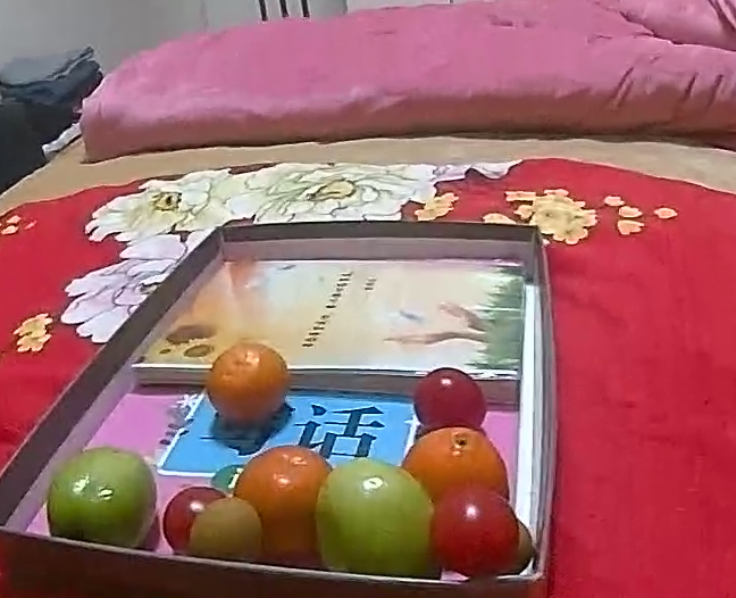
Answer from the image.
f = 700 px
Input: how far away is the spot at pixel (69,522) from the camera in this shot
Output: 23.5 centimeters
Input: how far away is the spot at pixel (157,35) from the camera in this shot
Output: 317.9 centimeters
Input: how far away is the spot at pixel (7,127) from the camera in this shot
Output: 163.8 centimeters
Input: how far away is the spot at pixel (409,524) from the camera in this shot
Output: 21.3 centimeters
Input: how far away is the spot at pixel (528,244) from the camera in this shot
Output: 45.8 centimeters
